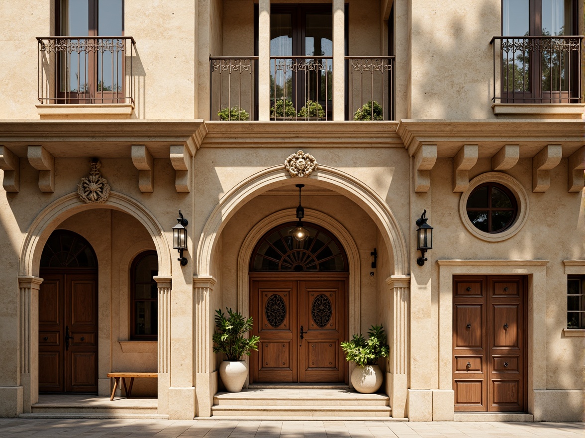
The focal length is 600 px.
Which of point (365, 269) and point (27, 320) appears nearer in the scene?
point (27, 320)

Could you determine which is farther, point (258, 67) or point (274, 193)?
point (274, 193)

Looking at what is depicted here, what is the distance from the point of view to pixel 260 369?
11.8m

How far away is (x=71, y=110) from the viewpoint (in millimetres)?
9672

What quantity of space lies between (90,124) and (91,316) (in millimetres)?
4167

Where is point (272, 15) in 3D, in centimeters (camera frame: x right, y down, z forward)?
(-39, -398, 1167)

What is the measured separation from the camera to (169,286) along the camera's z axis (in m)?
9.77

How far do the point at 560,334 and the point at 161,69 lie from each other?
25.6 ft

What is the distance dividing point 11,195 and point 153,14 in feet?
12.5

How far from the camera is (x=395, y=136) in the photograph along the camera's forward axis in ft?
32.4

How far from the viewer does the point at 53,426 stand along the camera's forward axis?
8.98 m

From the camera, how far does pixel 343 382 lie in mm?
11820

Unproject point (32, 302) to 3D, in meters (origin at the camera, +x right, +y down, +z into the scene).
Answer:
(-4.32, 1.39, 9.91)

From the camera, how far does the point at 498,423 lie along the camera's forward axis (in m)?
9.48

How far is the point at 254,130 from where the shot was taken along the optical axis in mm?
9859

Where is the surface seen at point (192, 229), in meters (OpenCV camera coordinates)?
(-1.65, 0.18, 9.85)

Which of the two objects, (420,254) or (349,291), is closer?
(420,254)

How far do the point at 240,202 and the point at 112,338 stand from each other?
12.4ft

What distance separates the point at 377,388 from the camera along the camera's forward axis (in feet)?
33.9

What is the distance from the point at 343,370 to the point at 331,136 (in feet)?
15.7

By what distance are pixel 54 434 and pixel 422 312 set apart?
5.78 meters
